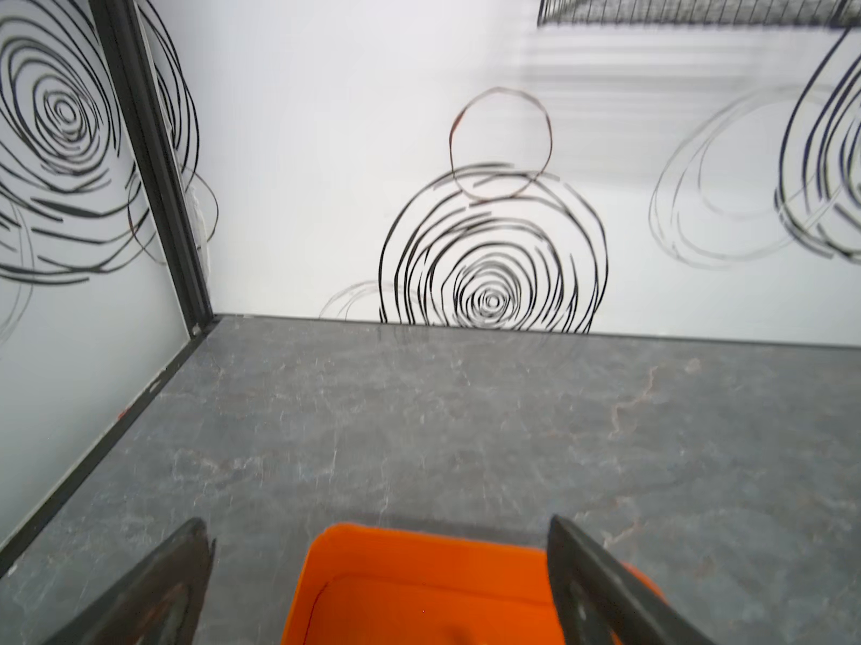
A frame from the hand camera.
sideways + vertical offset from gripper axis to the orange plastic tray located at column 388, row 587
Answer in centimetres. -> Right by 0.7 cm, down by 15.3 cm.
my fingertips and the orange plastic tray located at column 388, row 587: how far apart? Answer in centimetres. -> 17.0 cm.
